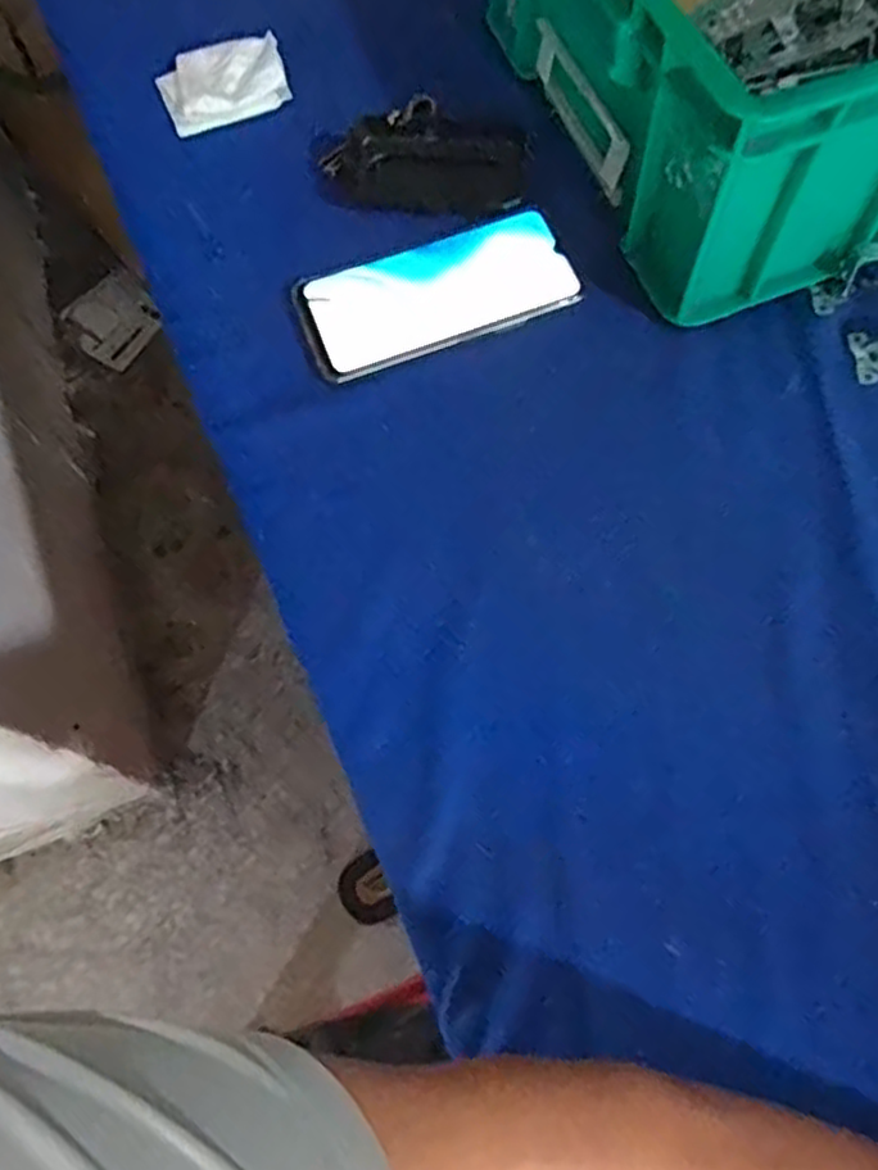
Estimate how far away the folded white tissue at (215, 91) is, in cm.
56.4
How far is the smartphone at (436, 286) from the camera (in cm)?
50.2
